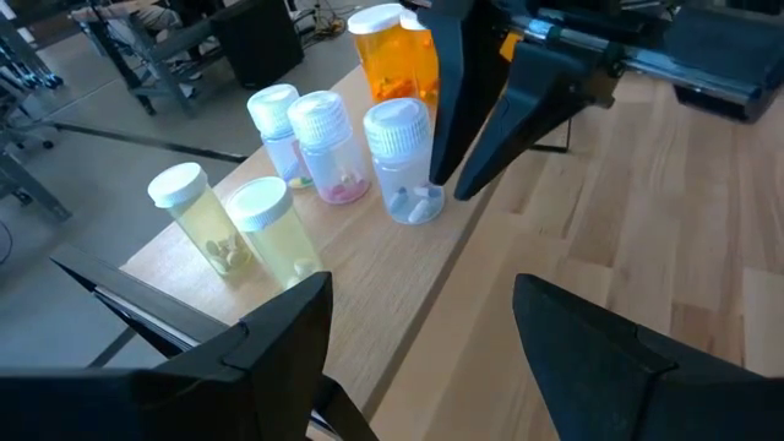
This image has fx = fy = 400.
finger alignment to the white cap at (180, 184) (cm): left: 11; up: 1
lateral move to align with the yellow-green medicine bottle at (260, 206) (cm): left: 6
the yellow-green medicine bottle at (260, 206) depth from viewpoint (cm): 16
